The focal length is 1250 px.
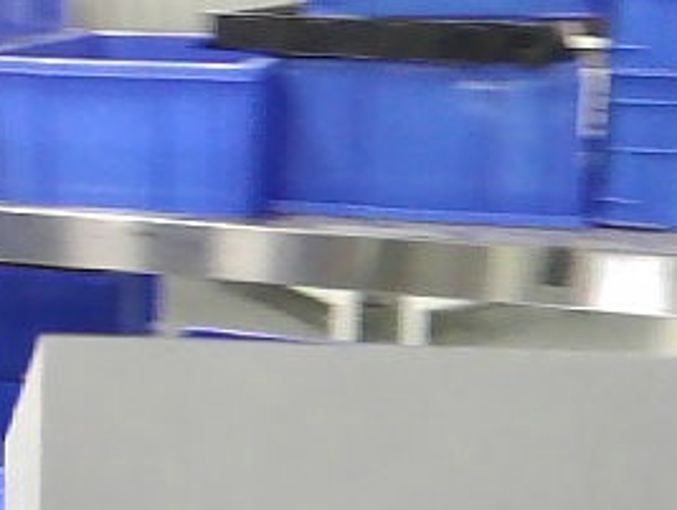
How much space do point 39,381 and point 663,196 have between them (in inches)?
50.89

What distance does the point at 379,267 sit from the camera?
1.211 metres

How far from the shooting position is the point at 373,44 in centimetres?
135.2

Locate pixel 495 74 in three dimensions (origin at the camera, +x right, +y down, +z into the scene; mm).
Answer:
(158, -184, 1353)

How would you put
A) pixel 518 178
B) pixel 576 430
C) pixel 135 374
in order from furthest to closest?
pixel 518 178, pixel 576 430, pixel 135 374

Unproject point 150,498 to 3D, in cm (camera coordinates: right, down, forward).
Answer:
(-1.8, 2.3, 11.9)

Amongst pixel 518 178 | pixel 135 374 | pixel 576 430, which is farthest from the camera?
pixel 518 178

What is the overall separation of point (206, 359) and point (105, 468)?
1.5cm

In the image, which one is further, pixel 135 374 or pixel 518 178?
pixel 518 178

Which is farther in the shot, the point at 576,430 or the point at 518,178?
the point at 518,178

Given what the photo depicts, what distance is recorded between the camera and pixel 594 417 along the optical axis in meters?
0.147

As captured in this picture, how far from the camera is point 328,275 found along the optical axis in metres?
1.196

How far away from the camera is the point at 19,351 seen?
1.757 m

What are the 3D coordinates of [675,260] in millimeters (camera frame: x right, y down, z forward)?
(290, 6, 1167)

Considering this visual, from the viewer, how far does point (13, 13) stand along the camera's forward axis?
160.1cm

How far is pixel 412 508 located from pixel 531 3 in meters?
1.284

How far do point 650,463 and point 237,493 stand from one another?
50mm

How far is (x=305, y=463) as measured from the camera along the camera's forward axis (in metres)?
0.139

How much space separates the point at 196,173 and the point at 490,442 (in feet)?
3.931

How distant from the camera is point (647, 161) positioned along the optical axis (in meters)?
1.364

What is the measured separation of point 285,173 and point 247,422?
129.1cm

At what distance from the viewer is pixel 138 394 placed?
122 mm
